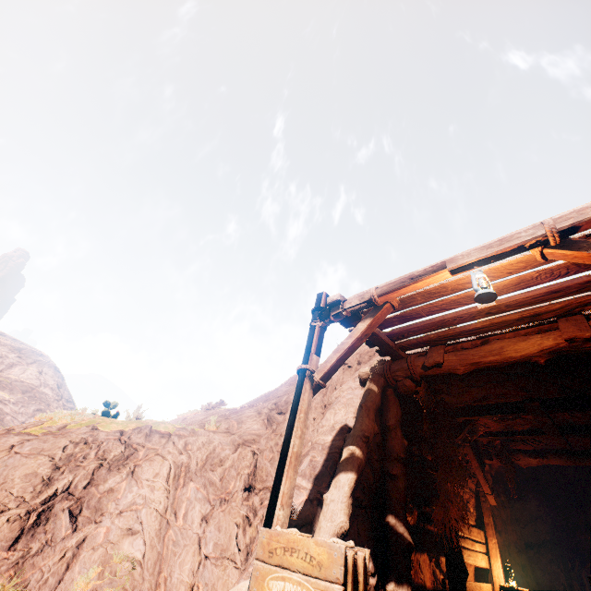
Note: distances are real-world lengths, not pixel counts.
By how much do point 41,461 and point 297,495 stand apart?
3.83 metres

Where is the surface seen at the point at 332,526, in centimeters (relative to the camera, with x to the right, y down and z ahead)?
(52, 319, 407)

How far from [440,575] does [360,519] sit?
3914 mm

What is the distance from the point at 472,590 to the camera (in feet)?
20.6

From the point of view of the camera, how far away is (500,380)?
6.15 metres

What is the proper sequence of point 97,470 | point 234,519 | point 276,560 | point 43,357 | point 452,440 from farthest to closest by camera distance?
1. point 43,357
2. point 452,440
3. point 234,519
4. point 97,470
5. point 276,560

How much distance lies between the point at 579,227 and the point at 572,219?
114 millimetres

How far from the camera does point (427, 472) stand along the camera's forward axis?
7.19m

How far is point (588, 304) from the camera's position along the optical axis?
4.42 metres

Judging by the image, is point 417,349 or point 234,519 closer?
point 234,519

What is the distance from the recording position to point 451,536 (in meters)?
5.95

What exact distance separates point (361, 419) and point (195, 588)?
3.39m

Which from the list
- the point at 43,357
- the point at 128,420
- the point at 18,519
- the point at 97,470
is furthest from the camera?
the point at 43,357

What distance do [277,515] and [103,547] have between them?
2.13 m

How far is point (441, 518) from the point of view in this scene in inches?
238

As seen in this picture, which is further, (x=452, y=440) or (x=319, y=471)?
(x=452, y=440)

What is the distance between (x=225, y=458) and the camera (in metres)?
6.06

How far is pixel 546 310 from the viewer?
15.3 feet

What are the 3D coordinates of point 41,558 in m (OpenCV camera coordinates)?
(-2.79, 2.88, 3.24)

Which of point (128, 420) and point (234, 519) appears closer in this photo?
point (234, 519)

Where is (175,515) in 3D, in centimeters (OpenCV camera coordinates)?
(-181, 333, 447)

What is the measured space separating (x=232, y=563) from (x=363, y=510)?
2146 millimetres

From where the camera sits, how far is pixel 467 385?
21.4ft
